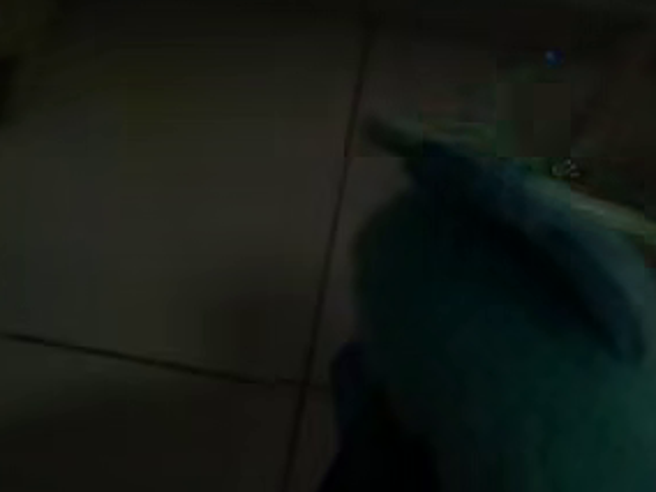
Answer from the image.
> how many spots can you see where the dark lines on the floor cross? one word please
one
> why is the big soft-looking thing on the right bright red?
it isn't red, it's a dark teal or blue-green.
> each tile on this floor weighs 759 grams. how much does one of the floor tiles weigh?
759 grams
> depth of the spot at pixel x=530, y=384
Around 7.0 cm.
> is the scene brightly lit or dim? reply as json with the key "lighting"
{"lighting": "dim"}
